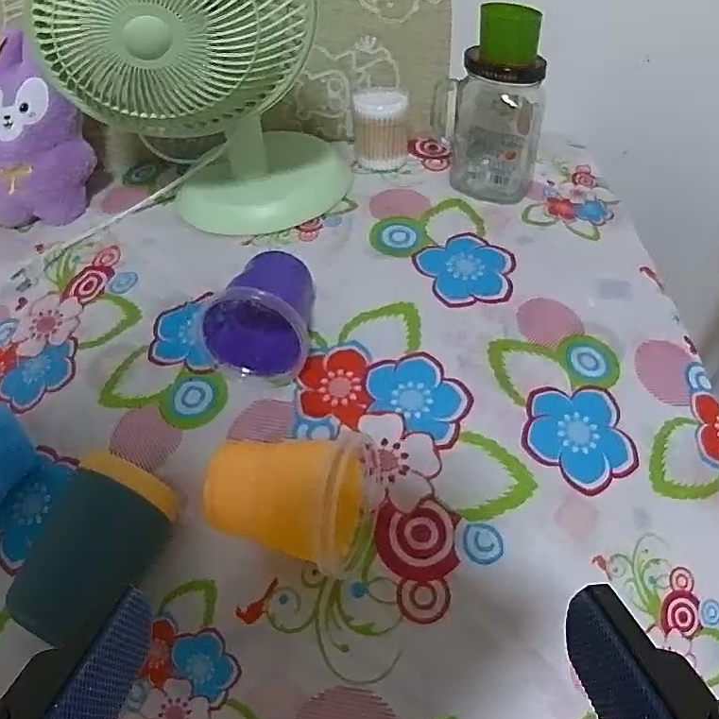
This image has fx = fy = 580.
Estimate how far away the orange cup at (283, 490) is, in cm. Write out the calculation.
True span ≈ 6.0 cm
Edges: (281, 555), (286, 440)
Span in pixels = √((286 − 281)² + (555 − 440)²) = 115 px
Distance from the camera = focal length × true span ÷ span in pixels = 580 × 6.0 ÷ 115 = 30.3 cm
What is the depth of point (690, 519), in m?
0.330
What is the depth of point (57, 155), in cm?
48.5
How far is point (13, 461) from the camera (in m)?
0.340
